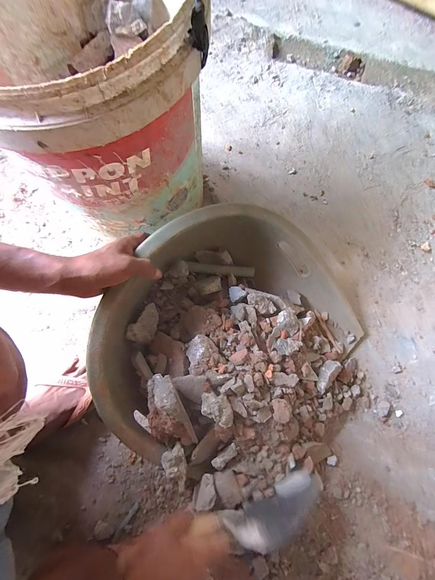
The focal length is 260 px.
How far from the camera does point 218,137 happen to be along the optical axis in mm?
625

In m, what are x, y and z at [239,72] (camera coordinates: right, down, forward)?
(0.055, -0.555, 0.672)

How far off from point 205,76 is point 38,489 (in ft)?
3.070

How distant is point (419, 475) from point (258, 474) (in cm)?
30.1

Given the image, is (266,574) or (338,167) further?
(338,167)

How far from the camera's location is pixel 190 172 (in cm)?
42.1

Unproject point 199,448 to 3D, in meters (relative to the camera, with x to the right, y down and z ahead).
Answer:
(-0.028, 0.249, 0.415)

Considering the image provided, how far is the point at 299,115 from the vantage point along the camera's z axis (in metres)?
0.637

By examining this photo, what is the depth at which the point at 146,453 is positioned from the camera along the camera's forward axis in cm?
39.5

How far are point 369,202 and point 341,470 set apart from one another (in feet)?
1.778

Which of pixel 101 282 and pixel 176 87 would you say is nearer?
pixel 176 87

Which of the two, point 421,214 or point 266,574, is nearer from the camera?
point 266,574

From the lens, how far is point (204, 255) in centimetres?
49.5

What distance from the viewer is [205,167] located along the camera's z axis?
60.7 centimetres

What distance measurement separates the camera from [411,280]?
0.555m

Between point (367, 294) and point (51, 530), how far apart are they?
701 millimetres

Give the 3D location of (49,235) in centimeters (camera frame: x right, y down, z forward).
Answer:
(-36.5, -11.7, 57.3)

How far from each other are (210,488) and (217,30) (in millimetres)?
1015

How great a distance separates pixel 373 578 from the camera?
397 millimetres

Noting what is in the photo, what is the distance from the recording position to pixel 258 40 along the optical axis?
685 mm

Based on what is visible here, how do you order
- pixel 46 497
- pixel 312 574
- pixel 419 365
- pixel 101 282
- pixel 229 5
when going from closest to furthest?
pixel 101 282 < pixel 312 574 < pixel 46 497 < pixel 419 365 < pixel 229 5

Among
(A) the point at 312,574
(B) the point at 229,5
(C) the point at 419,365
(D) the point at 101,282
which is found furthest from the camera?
(B) the point at 229,5

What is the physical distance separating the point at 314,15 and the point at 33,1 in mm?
798
